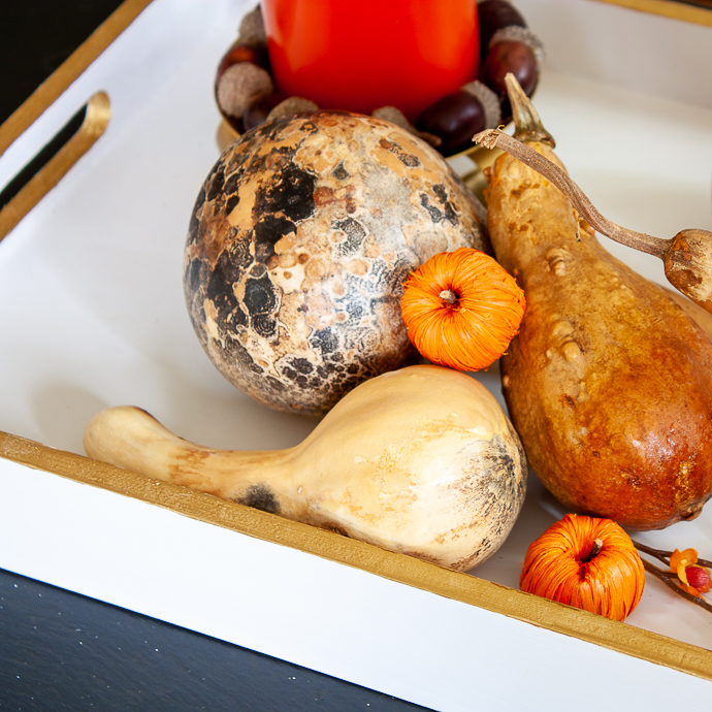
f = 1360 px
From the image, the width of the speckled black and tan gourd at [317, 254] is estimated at 4.1 inches.
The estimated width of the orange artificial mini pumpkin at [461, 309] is 1.6 inches.
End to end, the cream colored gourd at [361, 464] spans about 5.6 inches.
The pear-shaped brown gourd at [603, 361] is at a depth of 17.5 inches.
